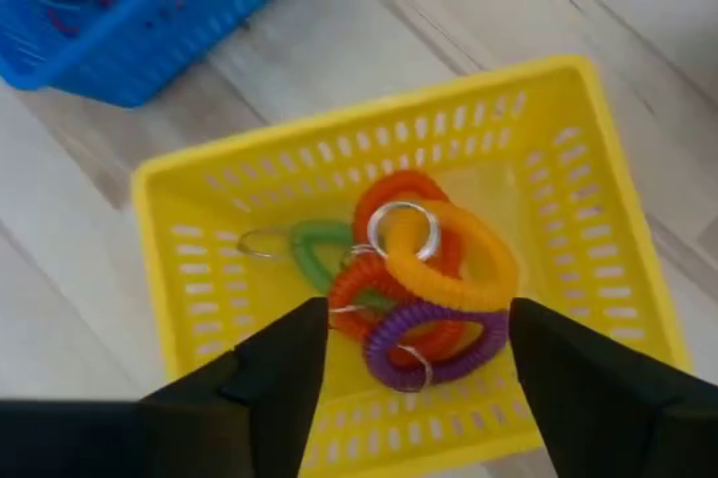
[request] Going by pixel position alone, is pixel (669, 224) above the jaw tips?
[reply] yes
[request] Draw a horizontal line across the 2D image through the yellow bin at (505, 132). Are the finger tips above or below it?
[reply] below
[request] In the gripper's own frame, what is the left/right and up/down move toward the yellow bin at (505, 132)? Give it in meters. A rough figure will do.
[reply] 0.04 m to the right and 0.04 m up
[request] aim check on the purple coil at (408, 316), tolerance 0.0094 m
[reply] no
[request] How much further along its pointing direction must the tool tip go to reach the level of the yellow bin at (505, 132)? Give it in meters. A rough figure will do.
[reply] around 0.08 m
